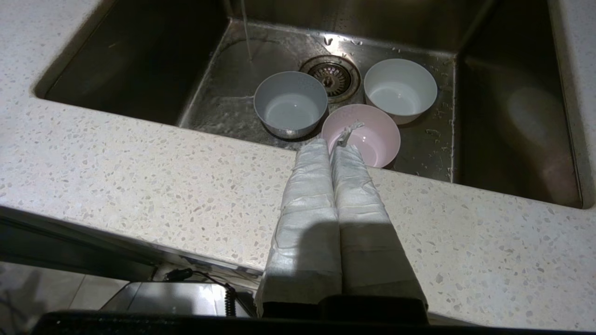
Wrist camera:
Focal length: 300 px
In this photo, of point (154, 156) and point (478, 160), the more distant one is point (478, 160).
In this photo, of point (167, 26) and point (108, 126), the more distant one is point (167, 26).
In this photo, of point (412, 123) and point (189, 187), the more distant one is point (412, 123).
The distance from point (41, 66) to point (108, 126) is 12 centimeters.
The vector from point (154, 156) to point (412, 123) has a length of 42 centimeters.
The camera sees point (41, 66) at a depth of 30 centimeters.
